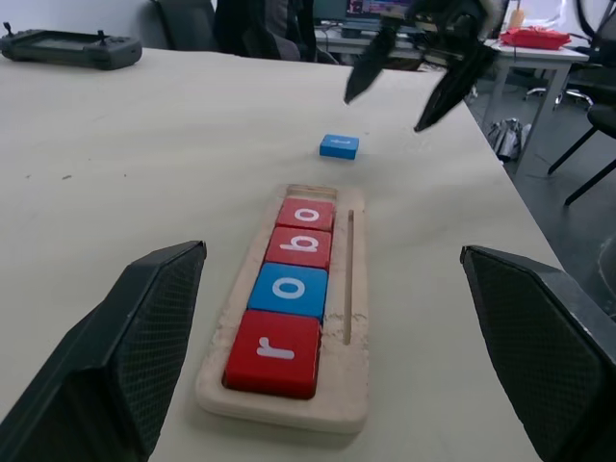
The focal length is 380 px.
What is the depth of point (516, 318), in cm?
7.7
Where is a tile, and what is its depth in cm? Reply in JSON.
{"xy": [274, 351], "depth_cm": 13.4}
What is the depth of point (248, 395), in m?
0.126
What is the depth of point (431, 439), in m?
0.121
